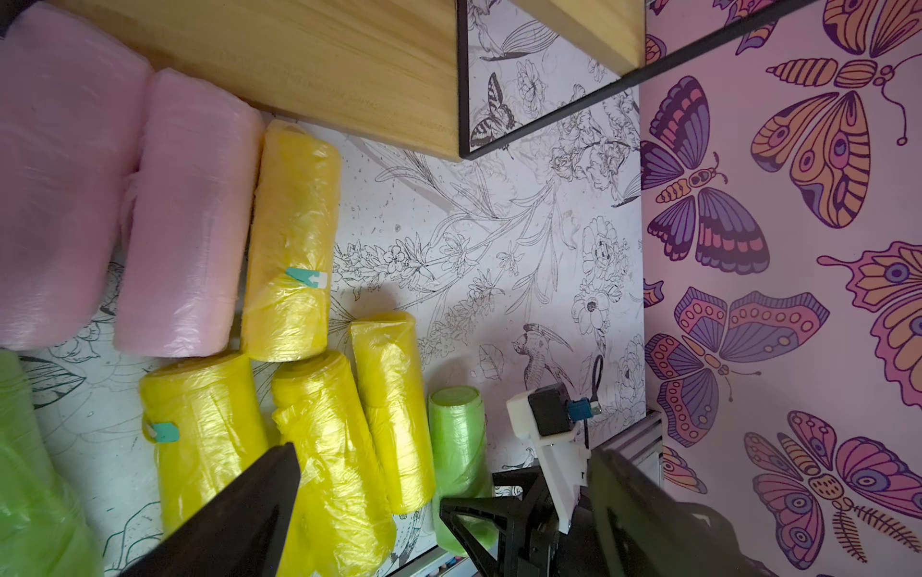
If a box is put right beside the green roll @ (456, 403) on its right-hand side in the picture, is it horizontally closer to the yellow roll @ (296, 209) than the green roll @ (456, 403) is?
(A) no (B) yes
A
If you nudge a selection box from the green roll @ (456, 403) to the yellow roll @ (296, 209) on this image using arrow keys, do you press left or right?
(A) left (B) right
A
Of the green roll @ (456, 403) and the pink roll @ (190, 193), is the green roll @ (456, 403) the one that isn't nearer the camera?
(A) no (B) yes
B
